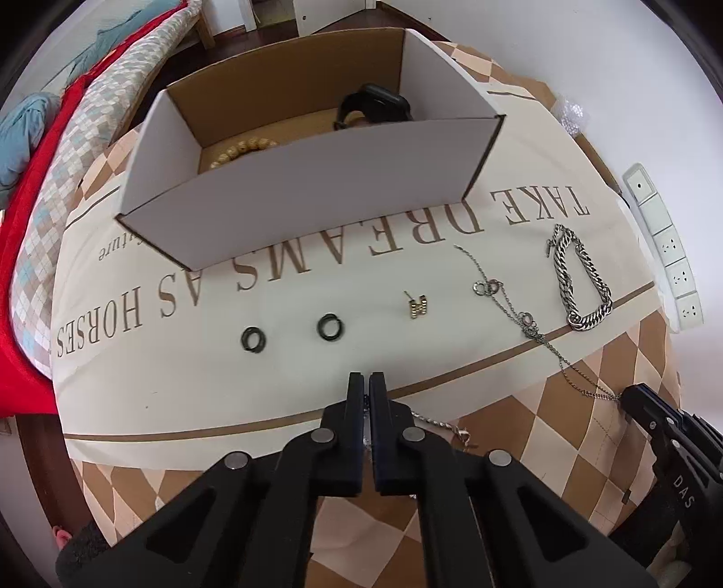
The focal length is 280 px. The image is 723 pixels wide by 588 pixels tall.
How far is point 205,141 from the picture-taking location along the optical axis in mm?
168

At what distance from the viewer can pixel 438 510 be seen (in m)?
0.048

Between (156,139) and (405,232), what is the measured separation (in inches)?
6.43

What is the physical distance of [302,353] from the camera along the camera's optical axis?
138 millimetres

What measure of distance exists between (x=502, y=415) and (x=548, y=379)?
0.123ft

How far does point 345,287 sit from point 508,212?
0.385ft

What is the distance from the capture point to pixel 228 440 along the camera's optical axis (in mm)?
126

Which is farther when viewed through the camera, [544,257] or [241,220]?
[544,257]

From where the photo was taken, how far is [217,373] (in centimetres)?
13.5

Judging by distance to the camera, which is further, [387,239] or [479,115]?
[387,239]

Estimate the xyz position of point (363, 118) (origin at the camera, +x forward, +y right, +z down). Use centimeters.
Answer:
(17.5, 0.0, -14.2)

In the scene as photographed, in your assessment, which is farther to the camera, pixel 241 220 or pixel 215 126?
pixel 215 126

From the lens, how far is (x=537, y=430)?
0.126 meters

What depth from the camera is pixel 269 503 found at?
0.050m

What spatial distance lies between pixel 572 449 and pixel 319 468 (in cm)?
16.1

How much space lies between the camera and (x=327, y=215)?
0.459 ft

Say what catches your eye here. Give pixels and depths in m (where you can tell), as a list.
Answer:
- thin necklace chain (530, 330)
- heavy silver curb bracelet (581, 278)
- black watch (373, 105): 0.155 m
- small gold charm (418, 306): 0.143 m
- white cardboard box (312, 181): 0.109 m

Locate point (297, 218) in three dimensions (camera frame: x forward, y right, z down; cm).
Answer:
(13.5, -3.4, -4.5)
